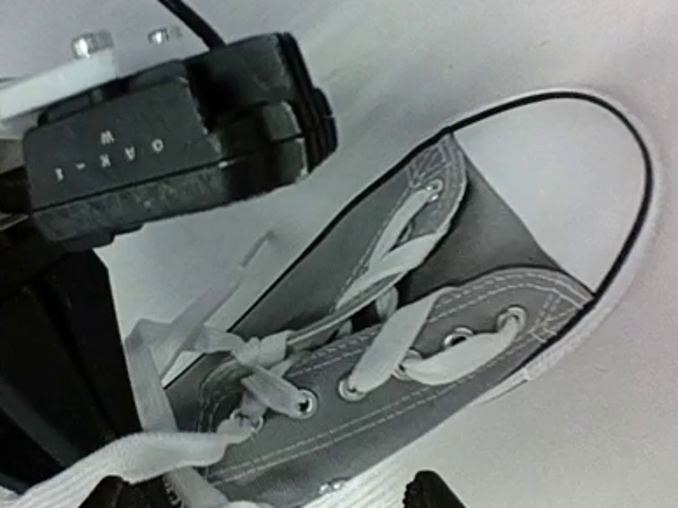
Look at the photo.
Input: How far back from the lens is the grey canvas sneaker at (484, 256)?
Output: 169 mm
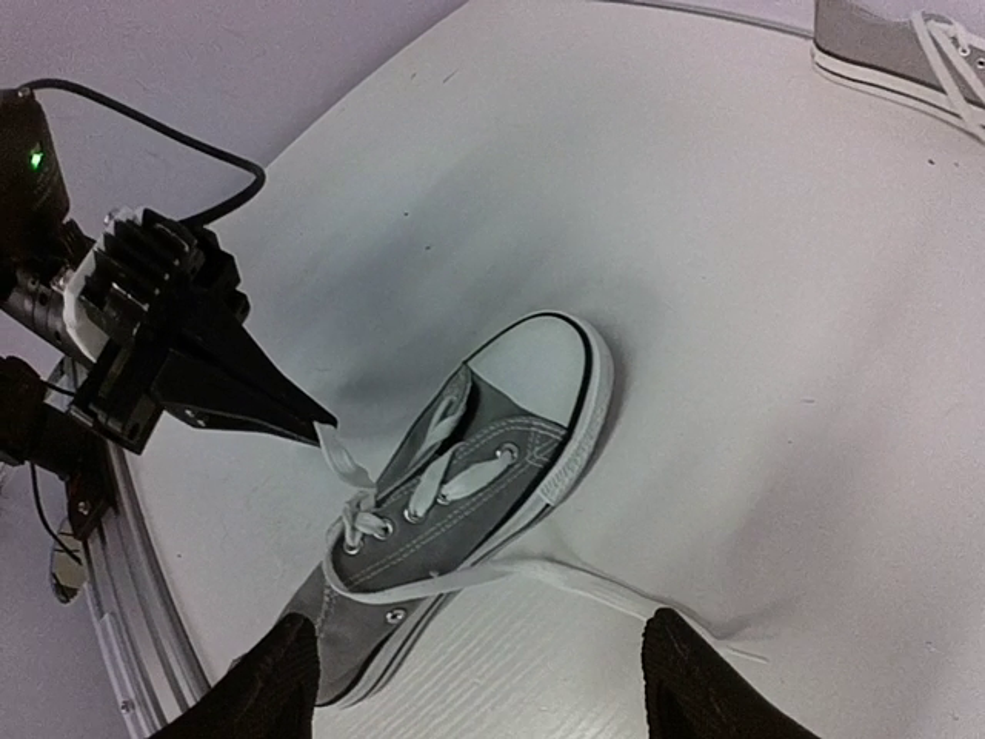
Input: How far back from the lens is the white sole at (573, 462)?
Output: 244 mm
